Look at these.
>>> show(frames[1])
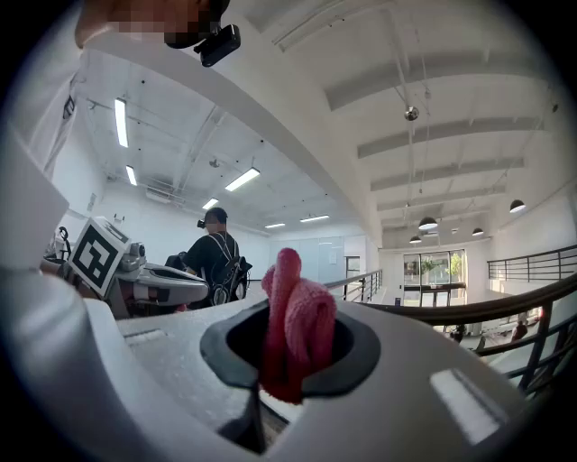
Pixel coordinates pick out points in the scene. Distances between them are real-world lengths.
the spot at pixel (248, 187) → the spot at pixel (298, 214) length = 2.62 meters
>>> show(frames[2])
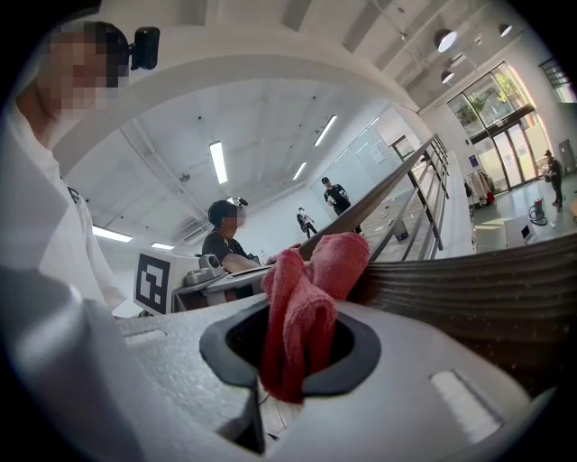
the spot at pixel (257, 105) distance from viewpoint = 2.29 meters
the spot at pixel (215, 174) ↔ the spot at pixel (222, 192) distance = 1.08 meters
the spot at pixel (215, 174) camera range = 3.41 meters
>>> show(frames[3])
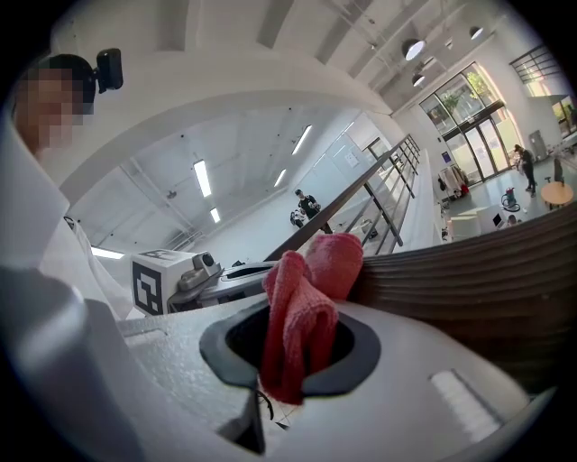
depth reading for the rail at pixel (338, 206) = 0.98 meters
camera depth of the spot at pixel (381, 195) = 3.66 meters
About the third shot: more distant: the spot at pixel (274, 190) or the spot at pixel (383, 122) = the spot at pixel (274, 190)
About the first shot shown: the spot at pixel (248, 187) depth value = 4.51 meters
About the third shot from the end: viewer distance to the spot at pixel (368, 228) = 3.24 meters
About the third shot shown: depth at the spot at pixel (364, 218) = 3.08 meters
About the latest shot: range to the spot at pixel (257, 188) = 5.97 meters
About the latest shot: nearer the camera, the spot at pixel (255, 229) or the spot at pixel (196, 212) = the spot at pixel (196, 212)
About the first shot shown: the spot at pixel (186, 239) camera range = 4.31 meters
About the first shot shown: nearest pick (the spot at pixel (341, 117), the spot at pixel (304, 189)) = the spot at pixel (341, 117)
